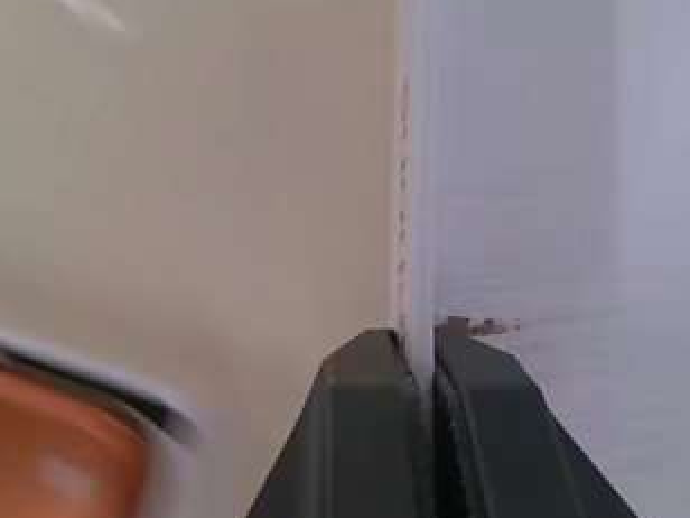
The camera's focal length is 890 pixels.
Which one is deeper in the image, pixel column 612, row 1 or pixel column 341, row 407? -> pixel column 612, row 1
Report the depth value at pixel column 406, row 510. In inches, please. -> 2.5 inches
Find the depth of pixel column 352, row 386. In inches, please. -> 3.0 inches
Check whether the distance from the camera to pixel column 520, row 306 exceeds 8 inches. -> no
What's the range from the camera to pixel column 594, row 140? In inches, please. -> 4.7 inches
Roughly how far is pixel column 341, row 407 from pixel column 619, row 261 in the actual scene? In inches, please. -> 2.2 inches
